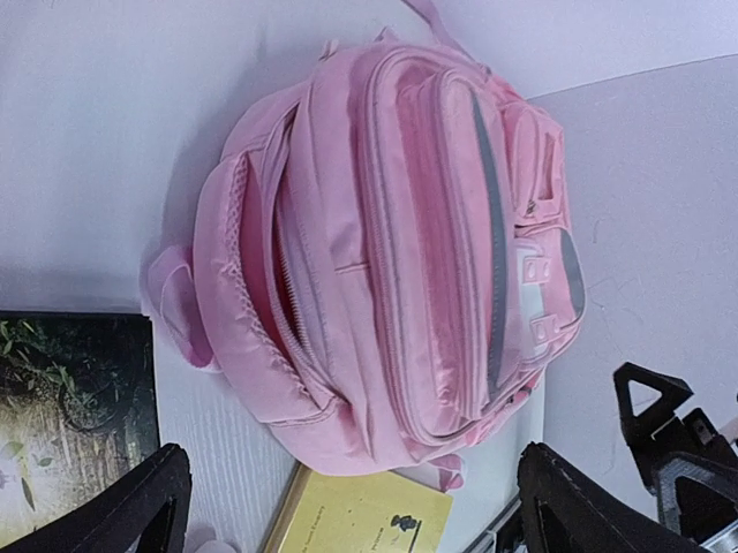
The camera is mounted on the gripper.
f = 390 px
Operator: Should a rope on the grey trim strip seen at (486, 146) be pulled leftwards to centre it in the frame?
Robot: yes
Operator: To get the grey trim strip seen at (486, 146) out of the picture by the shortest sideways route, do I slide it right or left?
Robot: right
